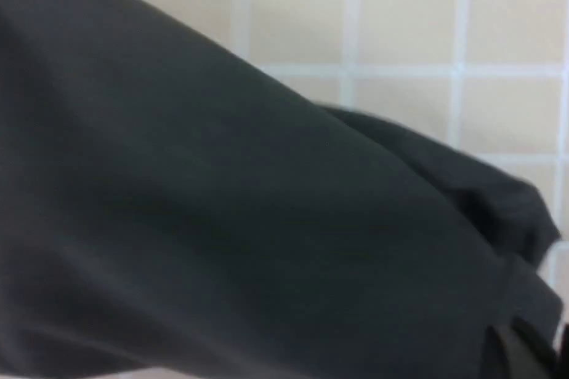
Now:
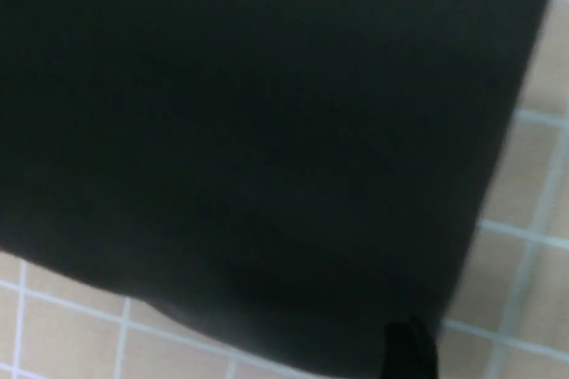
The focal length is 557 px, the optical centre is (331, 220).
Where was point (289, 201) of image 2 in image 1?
out of view
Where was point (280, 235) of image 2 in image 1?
out of view
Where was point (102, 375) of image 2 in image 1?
out of view
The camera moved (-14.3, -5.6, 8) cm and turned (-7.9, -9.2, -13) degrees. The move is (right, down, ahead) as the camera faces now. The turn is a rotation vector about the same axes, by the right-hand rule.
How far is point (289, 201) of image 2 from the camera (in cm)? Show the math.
Same point in image 1: out of view, so can't triangulate
Depth by eye ≈ 18.0 cm
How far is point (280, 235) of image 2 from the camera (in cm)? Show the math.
Same point in image 1: out of view, so can't triangulate
Depth by eye ≈ 18.2 cm
